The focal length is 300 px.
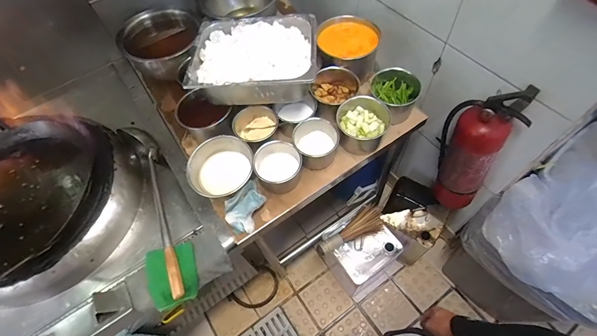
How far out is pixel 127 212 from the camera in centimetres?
85.4

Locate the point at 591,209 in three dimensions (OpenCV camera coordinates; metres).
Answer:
(0.704, 0.099, 0.708)

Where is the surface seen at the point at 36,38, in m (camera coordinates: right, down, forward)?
(-0.847, -0.416, 0.992)

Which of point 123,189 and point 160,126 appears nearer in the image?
point 123,189

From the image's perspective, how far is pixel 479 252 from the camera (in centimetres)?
95.5

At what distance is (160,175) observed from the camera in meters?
0.923

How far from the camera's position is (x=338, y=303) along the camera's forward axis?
134.7 centimetres

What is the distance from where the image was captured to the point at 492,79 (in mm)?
801

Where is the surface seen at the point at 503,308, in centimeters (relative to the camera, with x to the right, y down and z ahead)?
(82.3, 56.4, 118.9)

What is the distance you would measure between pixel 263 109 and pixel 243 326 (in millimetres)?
1027

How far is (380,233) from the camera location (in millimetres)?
1127

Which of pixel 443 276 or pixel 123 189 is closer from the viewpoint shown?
pixel 123 189

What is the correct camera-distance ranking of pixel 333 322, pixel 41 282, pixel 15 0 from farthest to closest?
1. pixel 333 322
2. pixel 15 0
3. pixel 41 282

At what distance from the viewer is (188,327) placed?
1335mm

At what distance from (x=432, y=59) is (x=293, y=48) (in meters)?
0.455

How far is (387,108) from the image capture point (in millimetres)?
791

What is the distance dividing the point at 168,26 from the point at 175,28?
0.78 inches

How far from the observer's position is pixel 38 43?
3.282 feet

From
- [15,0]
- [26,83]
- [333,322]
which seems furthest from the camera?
[333,322]

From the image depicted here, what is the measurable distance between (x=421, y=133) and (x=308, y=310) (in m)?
0.907

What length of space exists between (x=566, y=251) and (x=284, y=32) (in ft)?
3.055

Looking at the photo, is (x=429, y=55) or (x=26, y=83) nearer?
(x=429, y=55)

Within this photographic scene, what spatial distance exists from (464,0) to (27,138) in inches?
49.75
